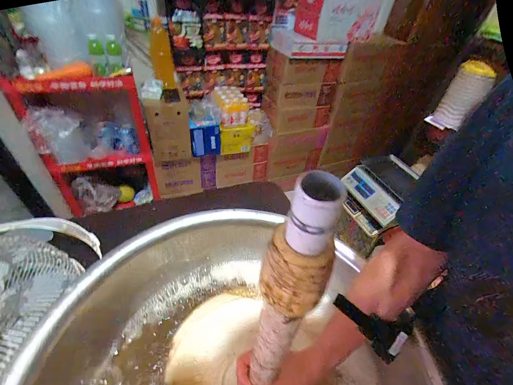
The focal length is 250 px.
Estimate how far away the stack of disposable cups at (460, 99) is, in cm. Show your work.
Edge pixels: (485, 62), (440, 130)
Actual size: about 33.9 cm
Size in the image = sqrt((485 - 440)^2 + (130 - 62)^2) = 82 px
Distance = focal length * actual size / size in the image = 250 * 33.9 / 82 = 103.4 cm
